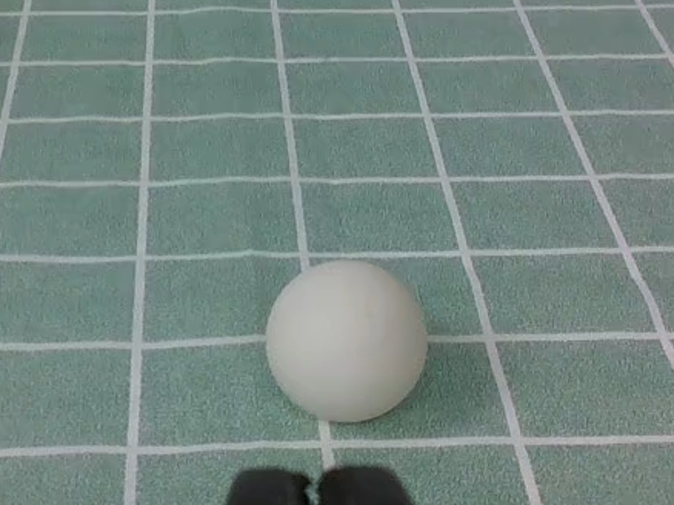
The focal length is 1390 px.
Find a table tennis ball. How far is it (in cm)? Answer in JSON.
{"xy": [347, 327], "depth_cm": 34.0}
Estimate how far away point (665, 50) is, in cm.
52.6
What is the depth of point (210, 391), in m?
0.365
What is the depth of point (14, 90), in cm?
49.4
